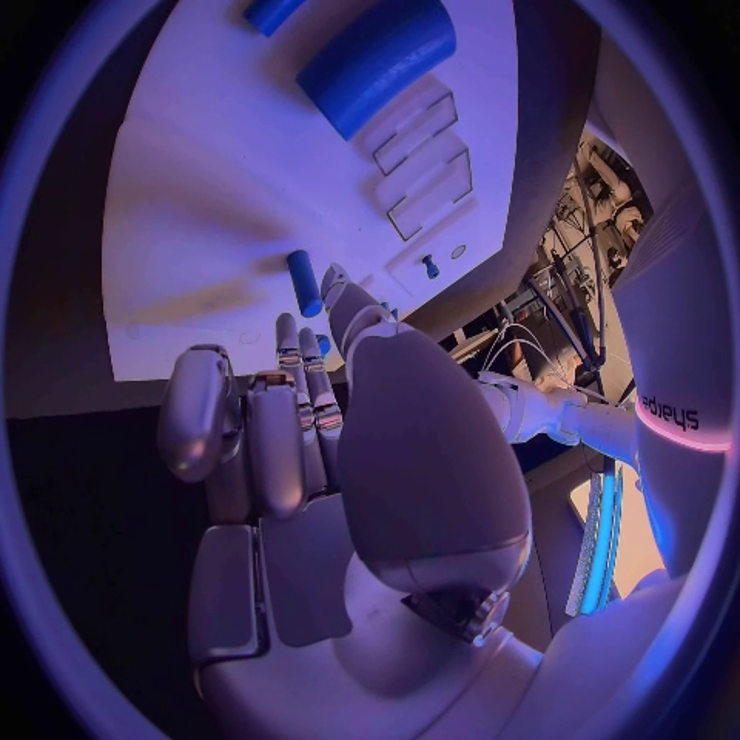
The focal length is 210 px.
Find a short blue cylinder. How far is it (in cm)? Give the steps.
Location: (304, 281)
Opposite edges: (296, 252), (313, 316)
Size in the image = √((313 - 296)² + (316 - 252)²) = 66 px
Real size ≈ 4.3 cm
Depth = focal length × real size / size in the image = 210 × 4.3 / 66 = 13.7 cm
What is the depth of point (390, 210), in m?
0.125
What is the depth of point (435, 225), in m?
0.180
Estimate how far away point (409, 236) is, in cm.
15.5
